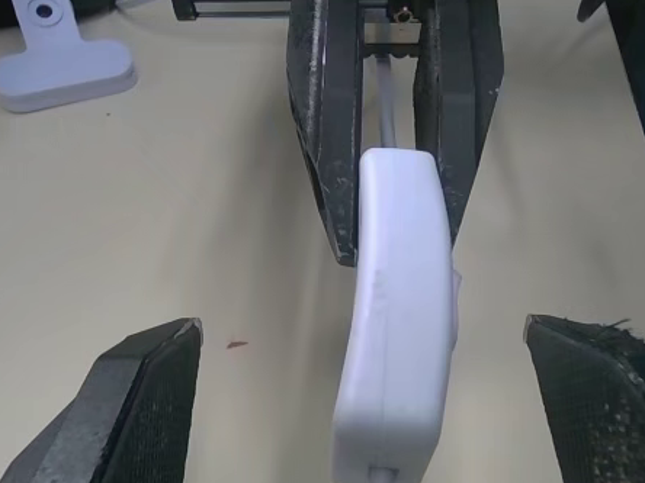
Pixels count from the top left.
Q: Find which of the spot at pixel x=391, y=195 and the spot at pixel x=170, y=102 lies farther from the camera.
A: spot at pixel x=170, y=102
Q: Which has the larger distance to the camera, the spot at pixel x=61, y=116 or the switch at pixel x=398, y=319?
A: spot at pixel x=61, y=116
Q: please estimate depth for the spot at pixel x=632, y=390
(in inches) No need to be exact. Leave out the unit.
A: 3
Q: the depth at the spot at pixel x=82, y=63? (in inches) No need to be exact. Leave out the unit.
A: 12
